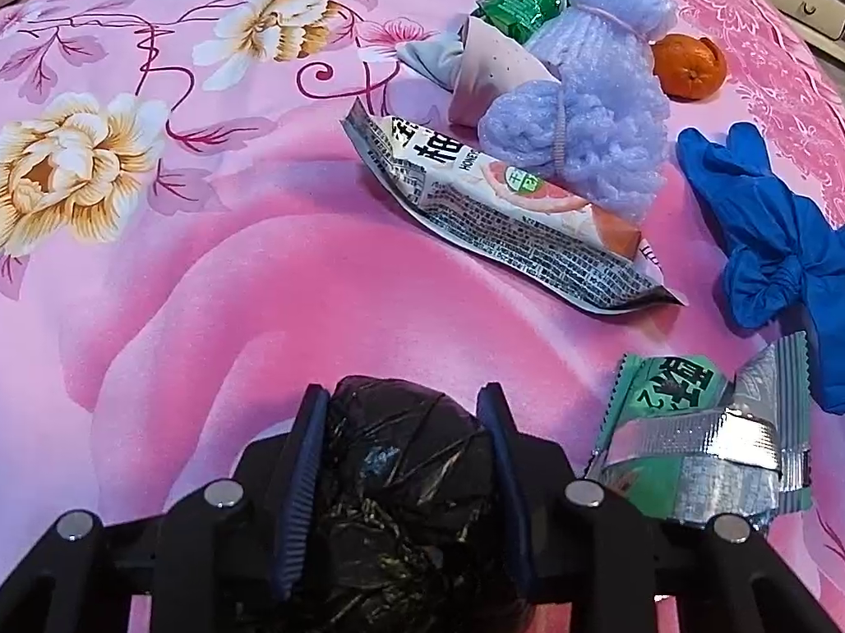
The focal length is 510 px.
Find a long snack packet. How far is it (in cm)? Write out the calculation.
Pixel: (492, 208)
Endpoints: (490, 258), (533, 175)
Apparent size = √((533 - 490)² + (258 - 175)²) = 93 px
Physical size ≈ 3.2 cm
Depth = focal length × physical size / apparent size = 510 × 3.2 / 93 = 17.5 cm
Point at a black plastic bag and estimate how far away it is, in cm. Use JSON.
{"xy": [405, 601], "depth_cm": 7.4}
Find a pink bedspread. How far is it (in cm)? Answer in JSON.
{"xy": [85, 260], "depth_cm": 16.3}
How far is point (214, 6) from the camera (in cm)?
27.5
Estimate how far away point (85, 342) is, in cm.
14.3
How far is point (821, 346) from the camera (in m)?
0.138
